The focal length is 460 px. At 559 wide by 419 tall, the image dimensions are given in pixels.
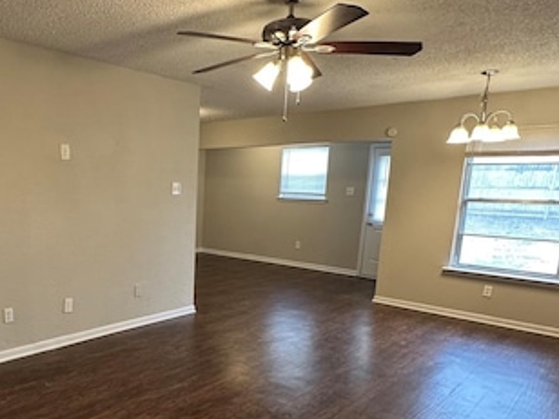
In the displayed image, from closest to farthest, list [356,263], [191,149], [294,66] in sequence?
[294,66], [191,149], [356,263]

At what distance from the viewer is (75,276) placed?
3.73 meters

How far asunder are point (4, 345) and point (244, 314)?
2.61 metres

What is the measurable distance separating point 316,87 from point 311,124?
1568 mm

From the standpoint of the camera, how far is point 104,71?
3927mm

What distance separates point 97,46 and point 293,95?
267 cm

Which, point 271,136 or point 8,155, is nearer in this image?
point 8,155

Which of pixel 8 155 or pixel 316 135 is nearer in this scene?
pixel 8 155

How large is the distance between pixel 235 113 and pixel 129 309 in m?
3.59

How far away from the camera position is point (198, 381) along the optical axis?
3.20 metres

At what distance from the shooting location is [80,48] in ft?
11.4

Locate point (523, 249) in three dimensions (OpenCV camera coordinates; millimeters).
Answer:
(2373, 480, 5479)

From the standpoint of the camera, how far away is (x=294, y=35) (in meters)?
2.64

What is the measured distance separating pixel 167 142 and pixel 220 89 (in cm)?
96

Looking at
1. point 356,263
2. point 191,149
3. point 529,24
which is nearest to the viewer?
point 529,24

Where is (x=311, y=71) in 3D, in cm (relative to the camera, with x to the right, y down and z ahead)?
(12, -73, 279)

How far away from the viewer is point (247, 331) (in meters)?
4.52

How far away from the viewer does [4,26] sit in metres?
2.93

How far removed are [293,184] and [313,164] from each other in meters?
0.47

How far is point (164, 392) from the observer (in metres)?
2.96

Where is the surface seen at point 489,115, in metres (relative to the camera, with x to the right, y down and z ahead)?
(1.99, -0.88, 5.57)

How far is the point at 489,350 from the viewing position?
4552 mm
